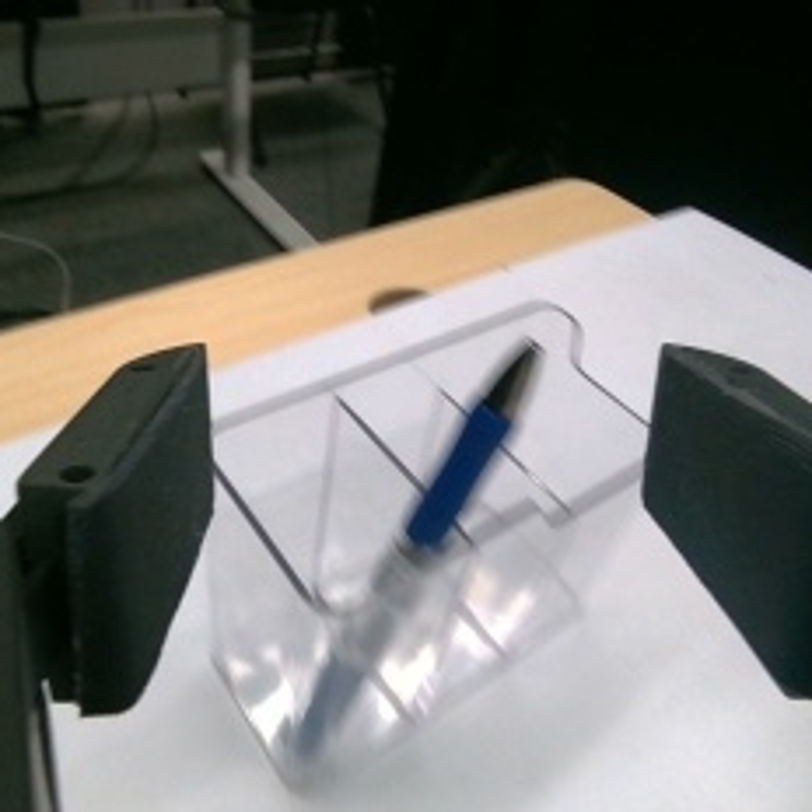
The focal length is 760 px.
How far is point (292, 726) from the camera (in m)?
0.202
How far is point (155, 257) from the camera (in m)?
1.561
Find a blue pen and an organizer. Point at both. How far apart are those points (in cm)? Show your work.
Blue pen: at (421, 547), depth ≈ 17.1 cm
Organizer: at (362, 635), depth ≈ 17.5 cm
Offset across the image ≈ 2.5 cm
Depth offset = 17.5 − 17.1 = 0.4 cm
Distance = √(offset across the image² + depth offset²) = √(2.5² + 0.4²) = 2.5 cm
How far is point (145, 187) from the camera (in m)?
1.765
